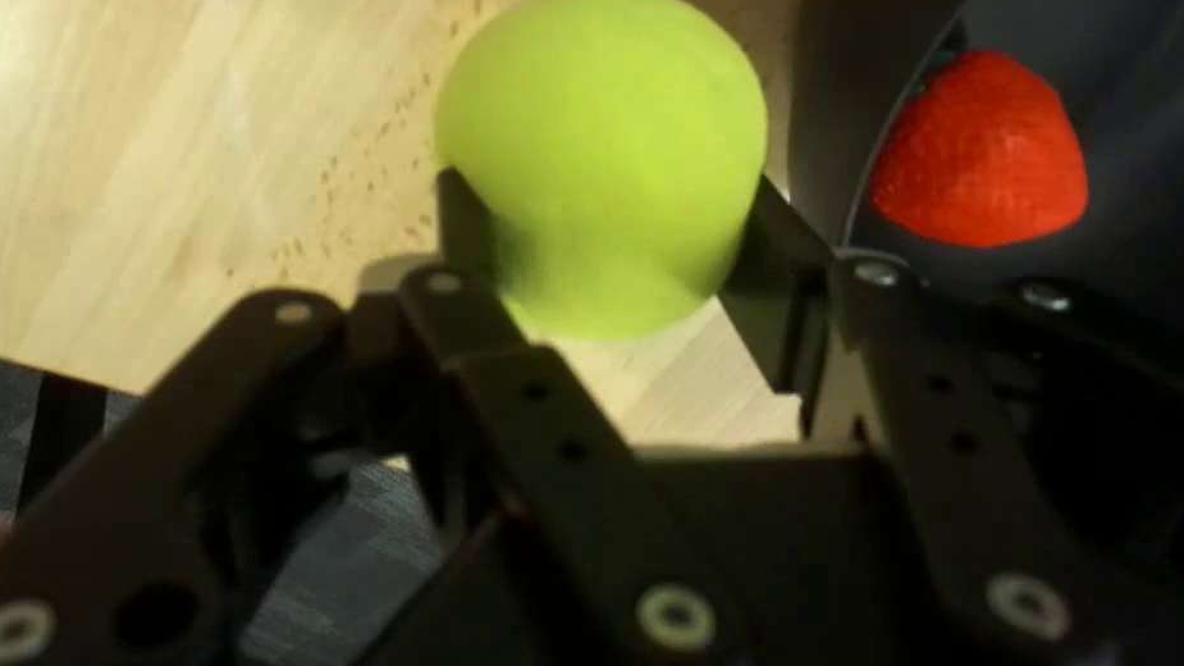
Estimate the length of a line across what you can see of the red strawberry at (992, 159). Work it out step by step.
True size ≈ 4.2 cm
Edge pixels: (951, 243), (1035, 75)
Size in the image = √((1035 − 951)² + (243 − 75)²) = 188 px
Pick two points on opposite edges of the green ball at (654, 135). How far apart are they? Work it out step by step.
True size ≈ 4.8 cm
Edge pixels: (490, 210), (760, 88)
Size in the image = √((760 − 490)² + (210 − 88)²) = 296 px
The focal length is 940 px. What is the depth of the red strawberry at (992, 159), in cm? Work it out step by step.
Distance from the camera = focal length × true size ÷ size in the image = 940 × 4.2 ÷ 188 = 21.0 cm
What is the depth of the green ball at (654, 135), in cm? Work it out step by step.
Distance from the camera = focal length × true size ÷ size in the image = 940 × 4.8 ÷ 296 = 15.2 cm
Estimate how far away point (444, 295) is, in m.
0.119
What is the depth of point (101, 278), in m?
0.227
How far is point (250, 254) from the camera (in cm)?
23.2
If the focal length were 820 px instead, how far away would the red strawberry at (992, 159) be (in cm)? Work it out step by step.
Distance from the camera = focal length × true size ÷ size in the image = 820 × 4.2 ÷ 188 = 18.3 cm
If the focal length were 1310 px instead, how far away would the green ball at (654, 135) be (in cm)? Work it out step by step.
Distance from the camera = focal length × true size ÷ size in the image = 1310 × 4.8 ÷ 296 = 21.2 cm
